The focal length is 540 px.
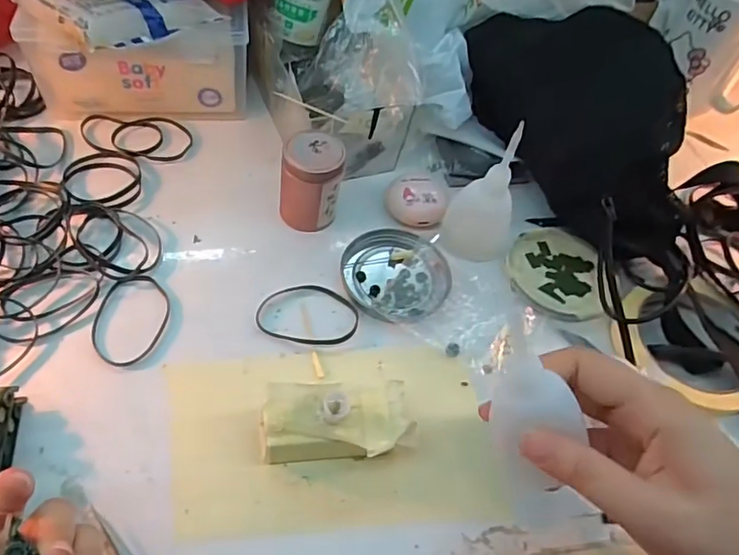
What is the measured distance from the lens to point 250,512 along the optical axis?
11.76 inches

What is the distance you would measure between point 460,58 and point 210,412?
35.0cm

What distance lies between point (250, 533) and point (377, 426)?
0.300 ft

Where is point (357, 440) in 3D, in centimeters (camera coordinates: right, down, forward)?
(-0.8, 9.0, 30.0)

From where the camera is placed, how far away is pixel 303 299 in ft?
1.264

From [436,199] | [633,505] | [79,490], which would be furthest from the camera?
[436,199]

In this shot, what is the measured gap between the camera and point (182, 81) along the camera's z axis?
0.448 m

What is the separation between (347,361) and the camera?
0.360m

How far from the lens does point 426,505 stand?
31.7cm

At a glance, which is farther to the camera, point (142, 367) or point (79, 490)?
point (142, 367)

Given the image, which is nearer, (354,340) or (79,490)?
(79,490)

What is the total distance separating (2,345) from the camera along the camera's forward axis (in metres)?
0.329

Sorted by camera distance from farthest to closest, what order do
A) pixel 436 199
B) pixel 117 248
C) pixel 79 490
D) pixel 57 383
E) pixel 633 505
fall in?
pixel 436 199 > pixel 117 248 > pixel 57 383 > pixel 79 490 > pixel 633 505

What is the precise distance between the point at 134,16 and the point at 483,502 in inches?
15.39

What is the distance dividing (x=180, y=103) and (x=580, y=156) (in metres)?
0.327

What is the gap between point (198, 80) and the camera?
1.481ft

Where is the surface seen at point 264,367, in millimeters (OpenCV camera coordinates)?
(-69, 59, 351)

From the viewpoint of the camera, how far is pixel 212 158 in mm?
451

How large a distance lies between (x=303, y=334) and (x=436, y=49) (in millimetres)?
268

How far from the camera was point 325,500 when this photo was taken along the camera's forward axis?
31.0cm

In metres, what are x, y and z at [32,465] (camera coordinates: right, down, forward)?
(-0.191, 0.107, 0.288)

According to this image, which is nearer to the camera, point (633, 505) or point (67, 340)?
point (633, 505)

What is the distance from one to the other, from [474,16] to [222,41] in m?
0.223
